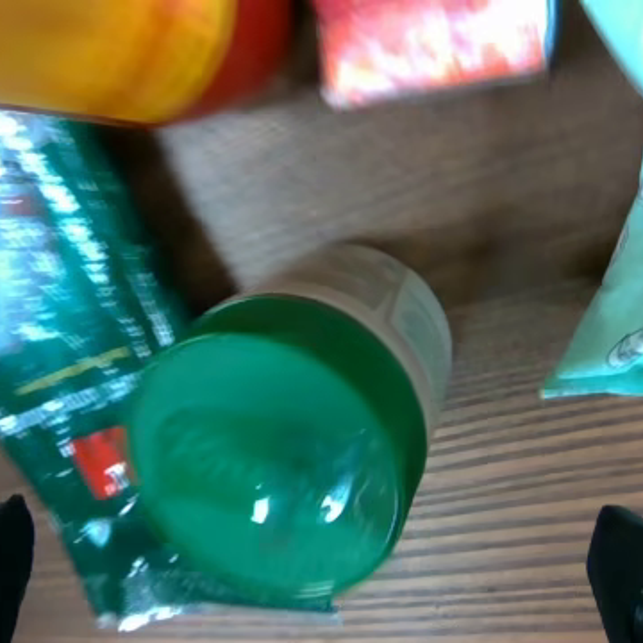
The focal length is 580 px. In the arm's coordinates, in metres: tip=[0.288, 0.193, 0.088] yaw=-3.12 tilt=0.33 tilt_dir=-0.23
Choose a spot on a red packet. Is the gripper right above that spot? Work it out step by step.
Red packet: pixel (406, 47)
Spot straight below the gripper: (341, 469)
Offset right in the picture ≈ -0.002 m
Offset up in the picture ≈ 0.079 m
Picture right, in the arm's axes = (cos(yaw), sin(yaw)) = (cos(-3.12), sin(-3.12)) = (-1.000, -0.022)
Picture up, in the arm's axes = (-sin(yaw), cos(yaw)) = (0.022, -1.000)
Move = offset right × picture right + offset up × picture up = -0.002 × (-1.000, -0.022) + 0.079 × (0.022, -1.000) = (0.004, -0.079) m
New position = tip + move = (0.288, 0.193) + (0.004, -0.079) = (0.292, 0.114) m
Distance to move = √(0.004² + (-0.079)²) = 0.079 m
Lined up (within 0.02 m)? 0.079 ≥ 0.02, so no
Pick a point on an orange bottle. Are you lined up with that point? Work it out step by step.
Orange bottle: pixel (134, 61)
Spot straight below the gripper: (341, 469)
Offset right in the picture ≈ -0.047 m
Offset up in the picture ≈ 0.074 m
Picture right, in the arm's axes = (cos(yaw), sin(yaw)) = (cos(-3.12), sin(-3.12)) = (-1.000, -0.022)
Picture up, in the arm's axes = (-sin(yaw), cos(yaw)) = (0.022, -1.000)
Move = offset right × picture right + offset up × picture up = -0.047 × (-1.000, -0.022) + 0.074 × (0.022, -1.000) = (0.049, -0.073) m
New position = tip + move = (0.288, 0.193) + (0.049, -0.073) = (0.337, 0.120) m
Distance to move = √(0.049² + (-0.073)²) = 0.088 m
Lined up (within 0.02 m)? 0.088 ≥ 0.02, so no
